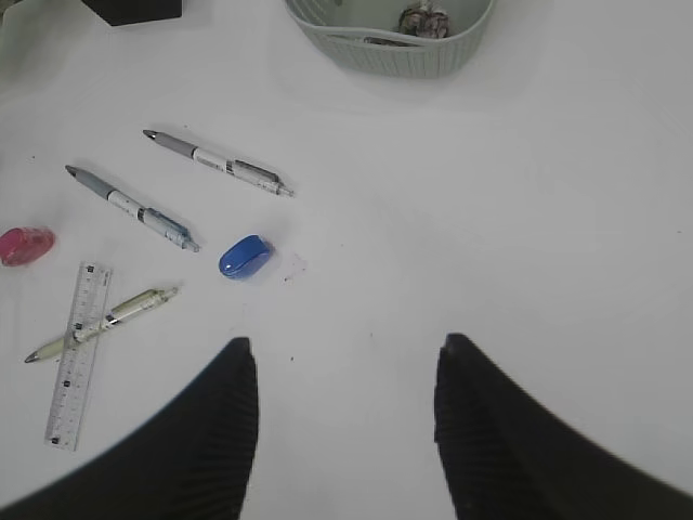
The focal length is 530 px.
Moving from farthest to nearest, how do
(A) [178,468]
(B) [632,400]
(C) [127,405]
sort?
1. (C) [127,405]
2. (B) [632,400]
3. (A) [178,468]

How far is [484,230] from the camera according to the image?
41.8cm

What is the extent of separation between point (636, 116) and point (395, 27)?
202 mm

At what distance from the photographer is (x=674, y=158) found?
39.9cm

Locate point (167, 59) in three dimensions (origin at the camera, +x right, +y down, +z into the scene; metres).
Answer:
(-0.166, -0.165, 0.490)

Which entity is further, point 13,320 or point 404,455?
point 13,320

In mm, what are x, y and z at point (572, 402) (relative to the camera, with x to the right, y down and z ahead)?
(163, 119, 391)

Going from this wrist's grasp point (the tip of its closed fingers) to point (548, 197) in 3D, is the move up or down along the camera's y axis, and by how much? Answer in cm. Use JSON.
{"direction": "up", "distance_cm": 5.7}

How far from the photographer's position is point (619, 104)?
0.411m

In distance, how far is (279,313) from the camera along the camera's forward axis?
1.441 ft

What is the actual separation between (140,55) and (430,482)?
444 mm

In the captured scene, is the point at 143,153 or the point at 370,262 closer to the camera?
the point at 370,262

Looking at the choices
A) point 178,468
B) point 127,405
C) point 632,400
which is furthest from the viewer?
point 127,405

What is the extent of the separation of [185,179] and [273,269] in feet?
0.377

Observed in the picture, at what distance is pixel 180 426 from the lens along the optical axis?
82mm

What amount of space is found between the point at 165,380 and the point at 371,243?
8.23 inches

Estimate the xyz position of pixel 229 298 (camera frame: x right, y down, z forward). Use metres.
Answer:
(-0.101, 0.050, 0.448)

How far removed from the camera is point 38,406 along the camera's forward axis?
467 mm

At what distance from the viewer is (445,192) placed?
427mm

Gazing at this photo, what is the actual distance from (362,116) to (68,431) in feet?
1.202

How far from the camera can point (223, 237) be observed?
0.456 meters

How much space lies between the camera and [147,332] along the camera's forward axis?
45.8 centimetres

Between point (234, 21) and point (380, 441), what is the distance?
15.03 inches

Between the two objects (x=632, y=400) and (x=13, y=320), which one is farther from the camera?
(x=13, y=320)

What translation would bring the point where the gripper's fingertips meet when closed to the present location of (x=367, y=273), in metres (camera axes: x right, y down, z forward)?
(0.016, 0.002, 0.309)

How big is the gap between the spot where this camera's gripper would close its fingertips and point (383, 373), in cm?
30.9

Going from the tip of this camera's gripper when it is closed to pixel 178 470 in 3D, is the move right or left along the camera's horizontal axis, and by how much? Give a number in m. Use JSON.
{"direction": "left", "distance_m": 0.021}
